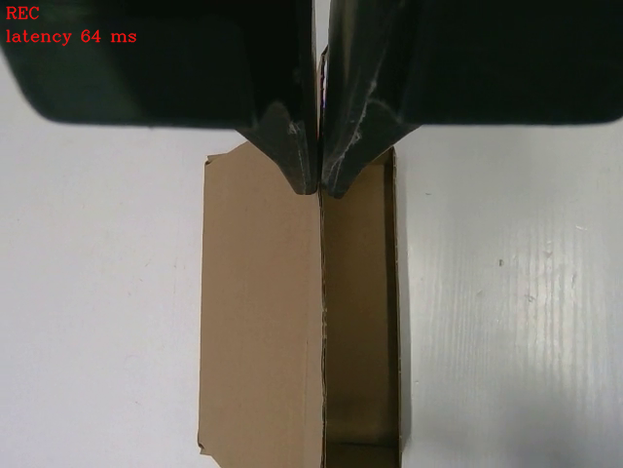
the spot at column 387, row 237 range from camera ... 25.8 cm
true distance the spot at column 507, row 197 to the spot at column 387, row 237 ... 8.0 cm
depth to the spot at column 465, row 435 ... 23.4 cm
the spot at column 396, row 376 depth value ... 24.9 cm
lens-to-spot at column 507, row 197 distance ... 24.0 cm
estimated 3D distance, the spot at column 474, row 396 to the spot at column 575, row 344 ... 6.6 cm
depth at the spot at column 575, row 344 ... 22.2 cm
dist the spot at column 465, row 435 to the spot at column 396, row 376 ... 5.3 cm
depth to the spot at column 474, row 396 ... 23.4 cm
